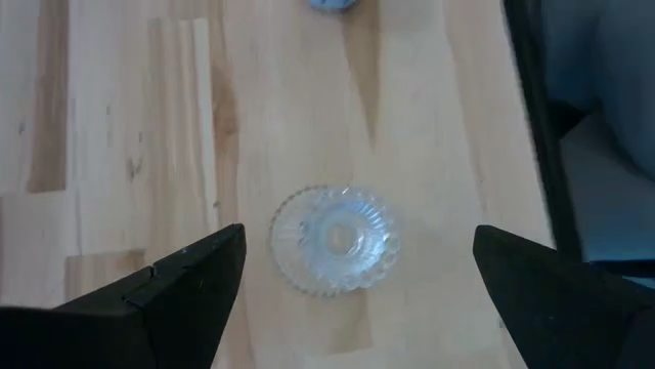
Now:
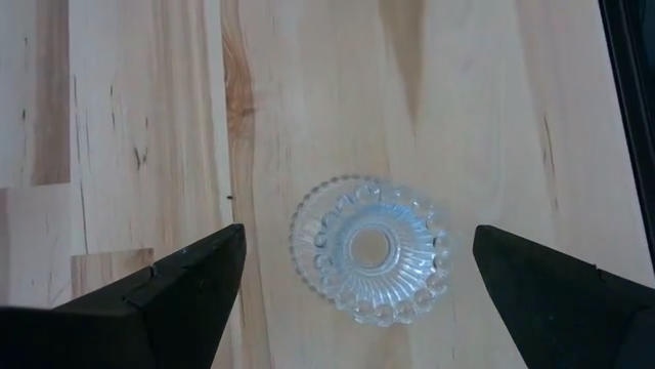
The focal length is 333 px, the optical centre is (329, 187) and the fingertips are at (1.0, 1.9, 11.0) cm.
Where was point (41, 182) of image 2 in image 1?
[37, 190]
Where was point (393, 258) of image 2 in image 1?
[357, 242]
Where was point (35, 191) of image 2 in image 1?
[31, 198]
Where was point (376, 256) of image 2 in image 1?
[345, 241]
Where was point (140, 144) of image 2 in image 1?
[134, 155]
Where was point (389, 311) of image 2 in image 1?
[354, 281]
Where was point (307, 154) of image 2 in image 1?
[284, 167]
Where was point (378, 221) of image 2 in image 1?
[346, 215]
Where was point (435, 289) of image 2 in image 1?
[387, 262]
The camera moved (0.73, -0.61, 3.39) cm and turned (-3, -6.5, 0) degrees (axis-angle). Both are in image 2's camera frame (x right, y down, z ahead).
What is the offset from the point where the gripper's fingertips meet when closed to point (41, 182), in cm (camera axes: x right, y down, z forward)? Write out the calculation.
Same point in image 1: (37, 190)
Lens distortion: small
Without the rotation = (37, 190) rotated by (3, 6.5, 0) degrees = (98, 173)
Disparity in x = 98 - 41 = 57 px
Pixels from centre = 98 - 329 = -231 px
Depth = (focal length * move right - pixels from centre * move ahead) / disparity = (333 * 0.73 - (-231) * 3.39) / 57 = (243.09 - (-783.09)) / 57 = 1026.18 / 57 = 18.0 cm
Right of the camera: about -15.8 cm
Down from the camera: about -0.3 cm
From the fingertips = (right, down, depth) - fingertips = (-15.8, -0.3, 18.0) - (1.0, 1.9, 11.0) = (-16.8, -2.2, 7.0) cm
Would closing now pinch that exact spot? no
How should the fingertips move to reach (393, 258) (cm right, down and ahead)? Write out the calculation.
Same point in image 1: (357, 242)
Lens distortion: small
Without the rotation = (357, 242) rotated by (3, 6.5, 0) degrees = (395, 225)
Disparity in y = 225 - 258 = -33 px
Pixels from centre = 225 - 187 = 38 px
Depth = (focal length * move down - pixels from centre * move ahead) / disparity = (333 * (-0.61) - 38 * 3.39) / (-33) = (-203.13 - 128.82) / (-33) = -331.95 / (-33) = 10.1 cm
Right of the camera = (x - centre x) * depth / focal length = (393 - 329) * 10.1 / 333 = 1.9 cm
Down from the camera = (y - centre y) * depth / focal length = (258 - 187) * 10.1 / 333 = 2.2 cm
From the fingertips = (right, down, depth) - fingertips = (1.9, 2.2, 10.1) - (1.0, 1.9, 11.0) = (0.9, 0.3, -0.9) cm
Would closing now pinch that exact spot? yes
